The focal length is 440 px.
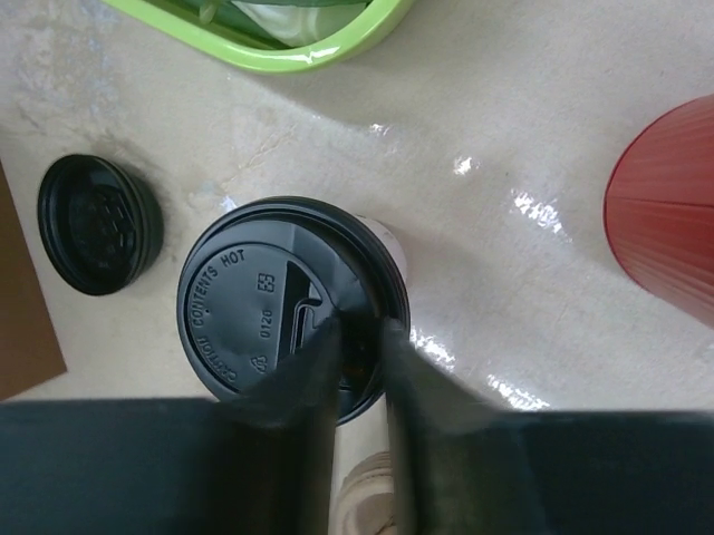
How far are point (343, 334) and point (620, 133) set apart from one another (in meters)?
0.184

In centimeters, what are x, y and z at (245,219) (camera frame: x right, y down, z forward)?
(-3.9, -1.8, 14.4)

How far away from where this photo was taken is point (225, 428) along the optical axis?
35 millimetres

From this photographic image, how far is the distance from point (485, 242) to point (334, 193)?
0.093 meters

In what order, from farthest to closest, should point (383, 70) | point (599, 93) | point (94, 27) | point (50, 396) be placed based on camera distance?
point (50, 396), point (94, 27), point (383, 70), point (599, 93)

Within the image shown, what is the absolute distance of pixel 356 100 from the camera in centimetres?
25.0

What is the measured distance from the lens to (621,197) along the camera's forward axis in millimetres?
202

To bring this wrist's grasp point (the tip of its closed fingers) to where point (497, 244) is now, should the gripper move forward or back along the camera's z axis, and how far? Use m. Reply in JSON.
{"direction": "forward", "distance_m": 0.096}

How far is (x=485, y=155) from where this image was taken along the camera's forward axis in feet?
0.782

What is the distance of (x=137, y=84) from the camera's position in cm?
28.1

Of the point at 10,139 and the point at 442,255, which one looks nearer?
the point at 442,255

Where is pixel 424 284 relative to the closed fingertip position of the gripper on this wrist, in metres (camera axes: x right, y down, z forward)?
(0.036, -0.012, 0.111)

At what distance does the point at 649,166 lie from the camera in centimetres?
17.9

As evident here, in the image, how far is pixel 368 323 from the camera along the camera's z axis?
13.6cm

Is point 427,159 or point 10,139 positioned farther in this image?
point 10,139

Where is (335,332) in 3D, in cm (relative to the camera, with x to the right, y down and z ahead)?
(-0.9, 1.7, 12.5)

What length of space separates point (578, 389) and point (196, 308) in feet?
0.697

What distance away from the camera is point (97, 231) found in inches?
11.70

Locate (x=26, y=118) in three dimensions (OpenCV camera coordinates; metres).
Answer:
(-0.241, -0.111, 0.308)

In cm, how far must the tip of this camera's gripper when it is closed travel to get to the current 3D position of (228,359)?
4.7

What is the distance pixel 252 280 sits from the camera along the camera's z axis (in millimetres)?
142

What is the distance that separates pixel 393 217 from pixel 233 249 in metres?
0.132

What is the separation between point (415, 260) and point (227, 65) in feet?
0.540

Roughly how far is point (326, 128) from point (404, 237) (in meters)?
0.079

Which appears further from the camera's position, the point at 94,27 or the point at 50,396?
the point at 50,396

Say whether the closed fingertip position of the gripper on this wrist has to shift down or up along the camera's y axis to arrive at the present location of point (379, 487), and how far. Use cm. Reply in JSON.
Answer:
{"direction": "down", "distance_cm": 8.9}

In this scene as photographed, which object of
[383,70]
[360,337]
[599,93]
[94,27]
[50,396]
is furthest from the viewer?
[50,396]
